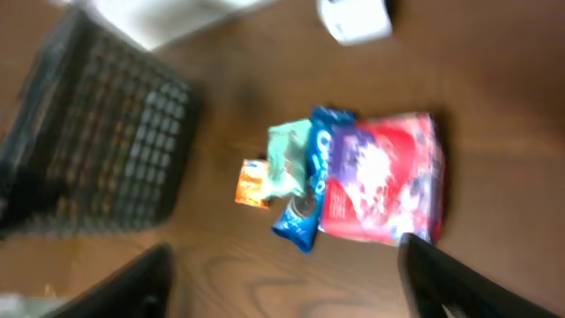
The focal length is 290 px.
To grab the blue packet at 295,226, do I steer left or right? Reply in plain English.
=> With the gripper as reference, the blue packet at 295,226 sits to the right.
Compute the distance along the gripper's forward axis from the finger tips to the teal packet at 285,182. [centimeters] Reply in plain English.
=> Moving straight along its axis, the tool tip reaches the level of the teal packet at 285,182 after 27.0 cm.
The blue packet at 295,226: still ahead of the fingertips after they advance 13 cm in the direction they face?
=> Yes
